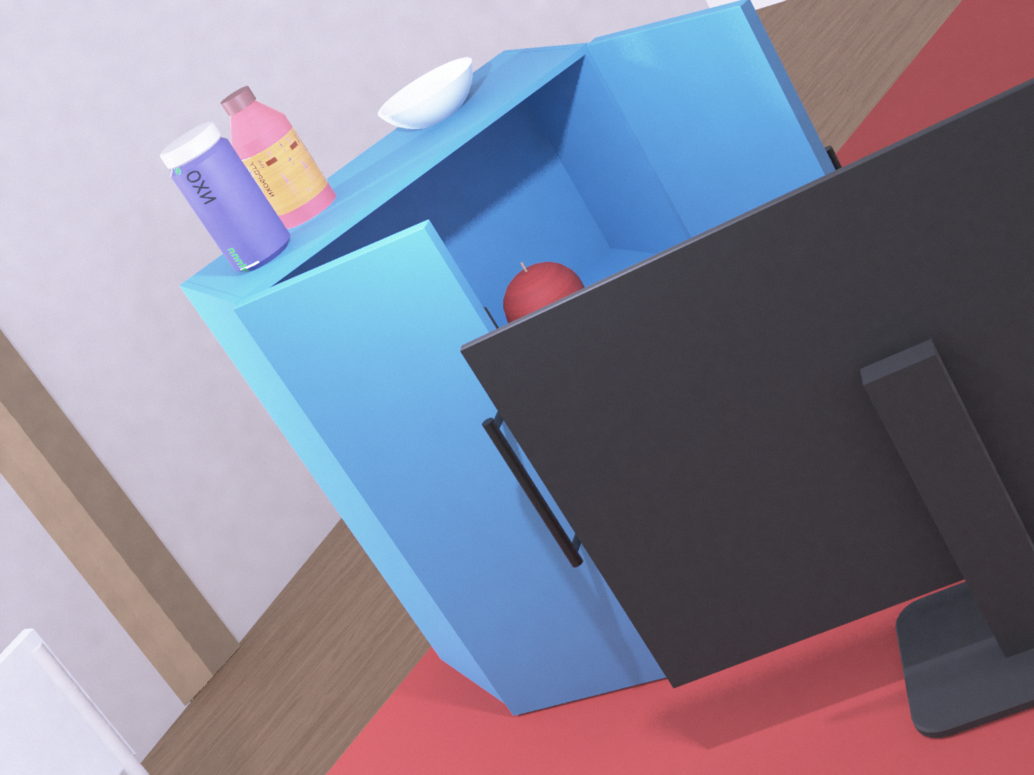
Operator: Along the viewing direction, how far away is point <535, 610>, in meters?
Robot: Around 1.50 m.
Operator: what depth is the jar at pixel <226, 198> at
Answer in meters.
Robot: Its depth is about 1.44 m.
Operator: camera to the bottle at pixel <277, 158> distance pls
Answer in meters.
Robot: That's 1.50 m.
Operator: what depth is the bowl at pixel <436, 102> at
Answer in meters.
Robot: Approximately 1.54 m.
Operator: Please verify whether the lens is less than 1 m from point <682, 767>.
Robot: No
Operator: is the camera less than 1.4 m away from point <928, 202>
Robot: Yes
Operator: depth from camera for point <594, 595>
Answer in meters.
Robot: Around 1.48 m.
